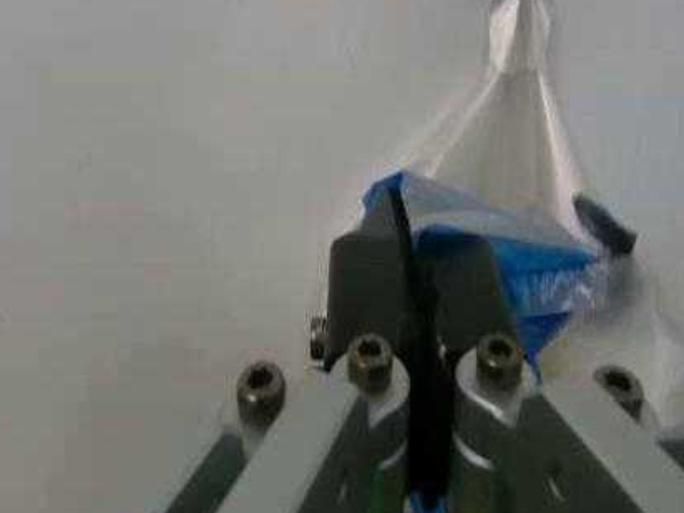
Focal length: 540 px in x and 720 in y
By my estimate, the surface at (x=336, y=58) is 40 centimeters from the camera.
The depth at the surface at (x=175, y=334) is 43 centimeters.
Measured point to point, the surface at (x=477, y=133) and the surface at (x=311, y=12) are 14 centimeters apart.
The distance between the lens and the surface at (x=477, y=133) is 41 centimeters.
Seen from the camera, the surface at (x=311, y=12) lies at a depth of 39 centimeters.
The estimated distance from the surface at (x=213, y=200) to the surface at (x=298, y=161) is 7 centimeters.
